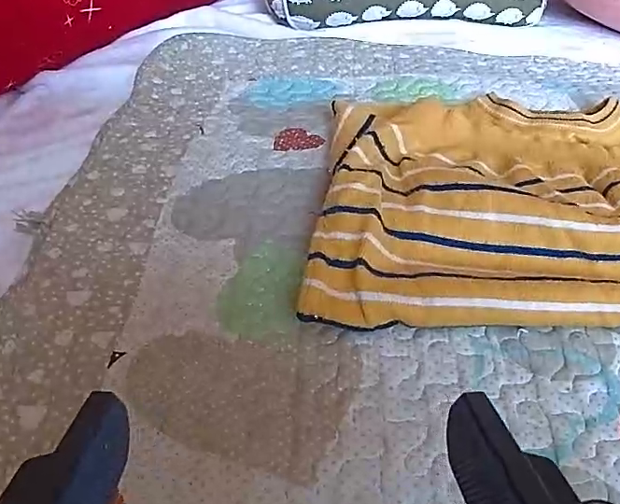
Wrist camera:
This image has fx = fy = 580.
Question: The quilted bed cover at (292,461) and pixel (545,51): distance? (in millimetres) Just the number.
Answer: 647

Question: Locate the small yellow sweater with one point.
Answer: (535,218)

